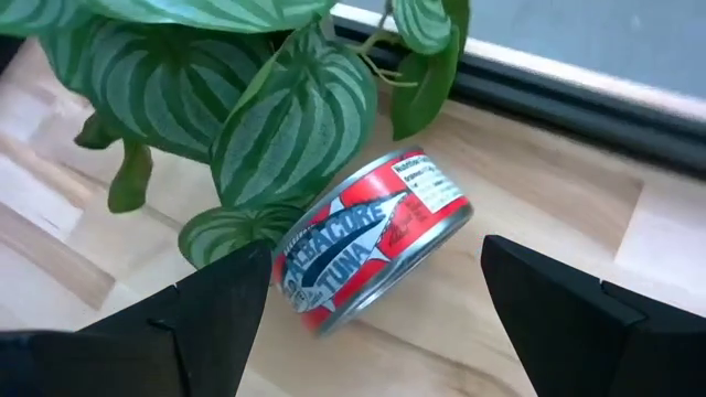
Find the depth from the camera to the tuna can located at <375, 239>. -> 11.4 cm.
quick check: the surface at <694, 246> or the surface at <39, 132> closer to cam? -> The surface at <694, 246>.
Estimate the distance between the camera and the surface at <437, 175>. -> 13.2 cm.
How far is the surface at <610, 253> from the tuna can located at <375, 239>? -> 13.2 cm.
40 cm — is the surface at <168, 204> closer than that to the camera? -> Yes.
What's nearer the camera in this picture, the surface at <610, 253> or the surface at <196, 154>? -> The surface at <196, 154>.
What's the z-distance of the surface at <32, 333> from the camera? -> 3.6 cm.
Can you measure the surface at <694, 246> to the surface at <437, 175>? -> 13.5 cm.
